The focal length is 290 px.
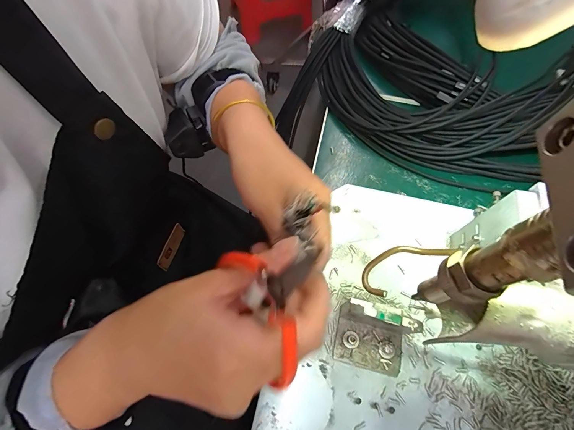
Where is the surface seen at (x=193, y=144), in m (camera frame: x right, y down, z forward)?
(-0.089, -0.067, 0.280)

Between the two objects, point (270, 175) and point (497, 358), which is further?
point (497, 358)

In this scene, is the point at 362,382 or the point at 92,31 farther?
the point at 362,382

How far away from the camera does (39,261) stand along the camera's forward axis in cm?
17.5

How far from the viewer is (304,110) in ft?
1.19

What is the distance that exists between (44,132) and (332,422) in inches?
10.80

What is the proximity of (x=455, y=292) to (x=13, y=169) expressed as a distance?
0.818ft

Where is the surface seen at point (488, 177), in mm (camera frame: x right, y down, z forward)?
(208, -39, 303)

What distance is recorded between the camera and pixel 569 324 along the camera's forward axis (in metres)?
0.12

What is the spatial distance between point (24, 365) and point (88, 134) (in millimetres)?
162

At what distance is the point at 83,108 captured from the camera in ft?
0.60

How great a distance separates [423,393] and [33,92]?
0.32 metres

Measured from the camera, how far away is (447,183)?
30.3 cm

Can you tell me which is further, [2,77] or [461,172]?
[461,172]

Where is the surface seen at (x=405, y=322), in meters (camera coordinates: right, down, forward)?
(0.078, 0.071, 0.192)

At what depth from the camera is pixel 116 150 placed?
0.722 ft

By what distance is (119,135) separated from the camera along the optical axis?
216 mm

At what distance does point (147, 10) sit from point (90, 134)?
0.310 ft

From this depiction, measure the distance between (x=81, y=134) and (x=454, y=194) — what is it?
32.4 centimetres

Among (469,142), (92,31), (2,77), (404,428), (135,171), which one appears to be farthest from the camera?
(469,142)

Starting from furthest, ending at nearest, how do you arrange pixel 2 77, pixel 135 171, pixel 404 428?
pixel 135 171 → pixel 404 428 → pixel 2 77

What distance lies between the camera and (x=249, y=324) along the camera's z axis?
0.436ft

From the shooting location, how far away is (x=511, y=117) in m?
0.29
